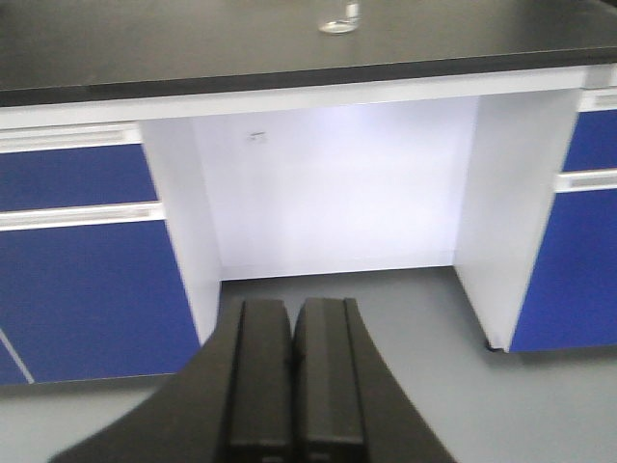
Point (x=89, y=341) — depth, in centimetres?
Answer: ~95.5 centimetres
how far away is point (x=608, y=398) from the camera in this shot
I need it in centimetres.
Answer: ~103.9 centimetres
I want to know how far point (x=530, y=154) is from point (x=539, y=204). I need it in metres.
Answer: ~0.089 metres
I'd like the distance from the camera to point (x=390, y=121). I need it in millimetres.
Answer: ~1097 millimetres
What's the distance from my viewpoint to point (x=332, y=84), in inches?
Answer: ~26.1 inches
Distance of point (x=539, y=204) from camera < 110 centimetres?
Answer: yep
